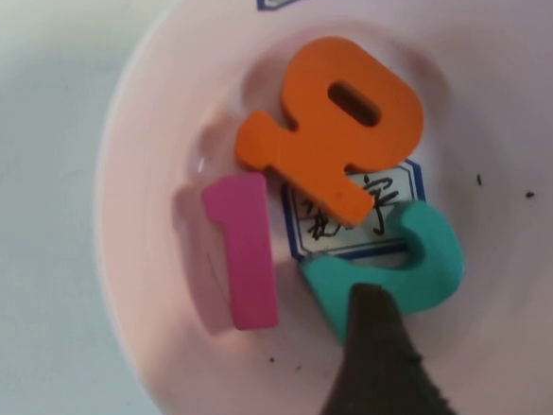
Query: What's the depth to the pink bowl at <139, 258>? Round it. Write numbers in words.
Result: Eleven centimetres
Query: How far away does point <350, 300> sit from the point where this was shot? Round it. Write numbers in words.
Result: Eleven centimetres
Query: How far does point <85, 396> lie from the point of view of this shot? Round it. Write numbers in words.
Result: Fifteen centimetres
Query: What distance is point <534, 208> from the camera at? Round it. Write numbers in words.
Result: Fifteen centimetres
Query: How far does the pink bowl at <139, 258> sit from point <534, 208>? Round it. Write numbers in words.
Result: Ten centimetres
